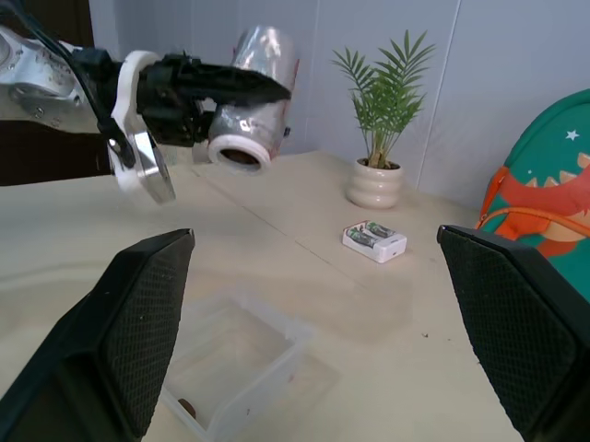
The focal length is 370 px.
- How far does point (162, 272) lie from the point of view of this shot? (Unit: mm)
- Close to 80 mm.
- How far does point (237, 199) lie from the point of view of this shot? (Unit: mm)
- Close to 646 mm.
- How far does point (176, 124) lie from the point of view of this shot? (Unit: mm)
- Close to 286 mm.
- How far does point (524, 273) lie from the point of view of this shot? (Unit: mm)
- Close to 69 mm.
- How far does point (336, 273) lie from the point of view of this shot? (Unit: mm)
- Close to 462 mm.
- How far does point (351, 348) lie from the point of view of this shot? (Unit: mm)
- Close to 344 mm.
